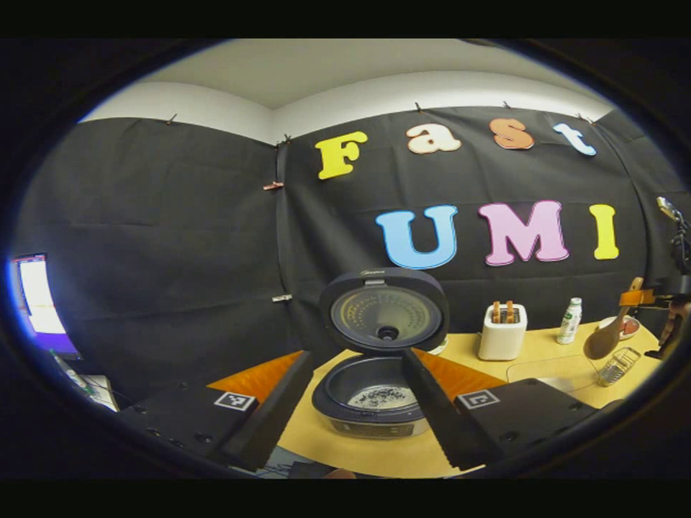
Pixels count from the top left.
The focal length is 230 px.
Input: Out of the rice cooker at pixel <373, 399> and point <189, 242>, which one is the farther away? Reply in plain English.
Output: Of the pair the rice cooker at pixel <373, 399> and point <189, 242>, the one farther out is point <189, 242>.
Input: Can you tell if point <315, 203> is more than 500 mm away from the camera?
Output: yes
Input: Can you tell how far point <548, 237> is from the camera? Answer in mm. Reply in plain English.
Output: The camera sees point <548, 237> at a depth of 621 mm.
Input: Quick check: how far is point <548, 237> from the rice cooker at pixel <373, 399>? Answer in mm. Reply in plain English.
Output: In the real scene, point <548, 237> and the rice cooker at pixel <373, 399> are separated by 871 mm, point to point.
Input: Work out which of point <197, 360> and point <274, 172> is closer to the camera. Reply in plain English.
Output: Looking at point <197, 360> and point <274, 172>, what sits nearer the lens is point <197, 360>.
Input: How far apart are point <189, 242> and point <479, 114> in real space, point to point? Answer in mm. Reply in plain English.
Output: The straight-line distance between point <189, 242> and point <479, 114> is 1409 mm.
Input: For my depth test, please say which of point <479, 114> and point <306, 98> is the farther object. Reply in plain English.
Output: Checking point <479, 114> against point <306, 98>, the farther from the camera turns out to be point <306, 98>.
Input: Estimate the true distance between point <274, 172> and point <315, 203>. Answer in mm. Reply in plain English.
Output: Between point <274, 172> and point <315, 203>, the distance is 379 mm.
